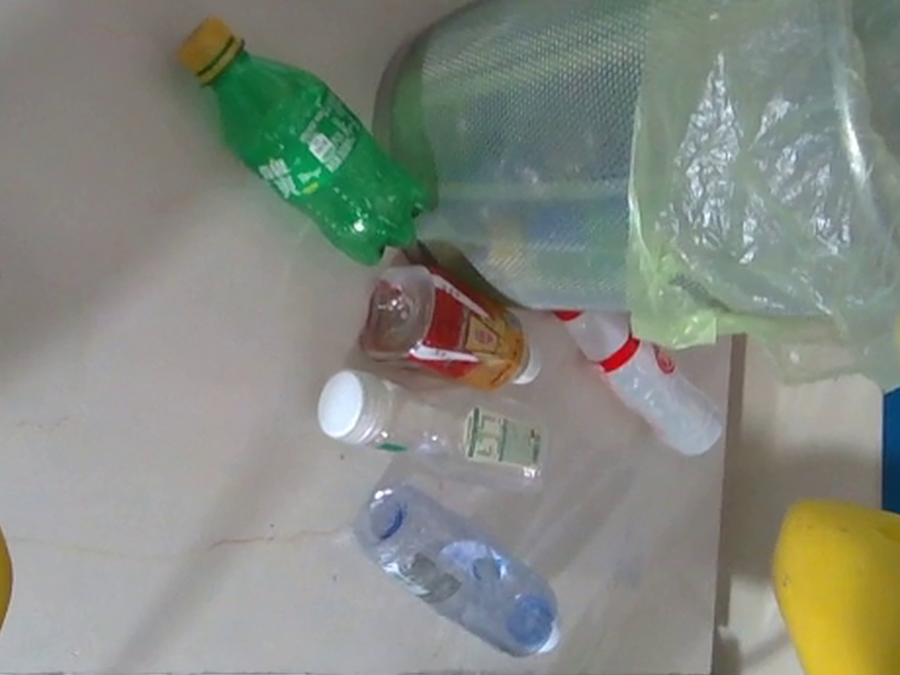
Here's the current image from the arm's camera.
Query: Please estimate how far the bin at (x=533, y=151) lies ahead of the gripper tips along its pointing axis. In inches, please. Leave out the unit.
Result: 12.7
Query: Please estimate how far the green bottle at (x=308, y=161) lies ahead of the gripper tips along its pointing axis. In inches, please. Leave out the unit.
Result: 12.1
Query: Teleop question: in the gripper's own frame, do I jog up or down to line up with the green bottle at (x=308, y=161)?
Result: down
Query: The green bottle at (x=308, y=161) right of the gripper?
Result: no
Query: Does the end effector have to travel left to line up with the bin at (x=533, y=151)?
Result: no
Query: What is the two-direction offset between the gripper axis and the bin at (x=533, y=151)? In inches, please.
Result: 3.1 right, then 2.1 down
